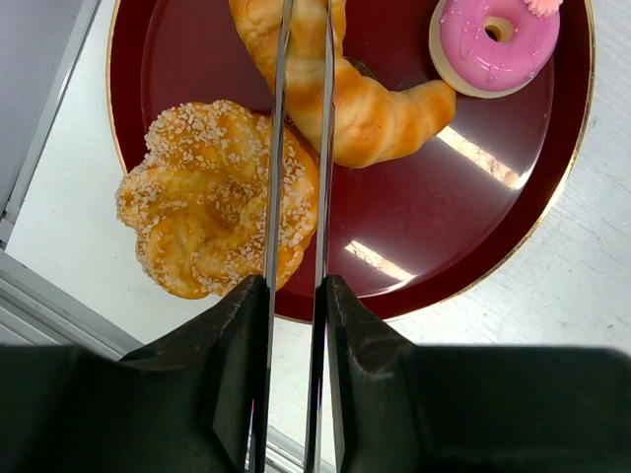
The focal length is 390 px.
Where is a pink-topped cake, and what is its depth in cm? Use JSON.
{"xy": [491, 46], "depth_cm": 20.8}
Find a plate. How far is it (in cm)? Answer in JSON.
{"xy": [428, 221], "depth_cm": 27.5}
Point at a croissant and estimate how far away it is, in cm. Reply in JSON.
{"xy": [382, 125], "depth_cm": 21.2}
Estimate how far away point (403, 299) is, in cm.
28.3
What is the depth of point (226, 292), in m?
0.221
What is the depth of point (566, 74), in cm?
22.8
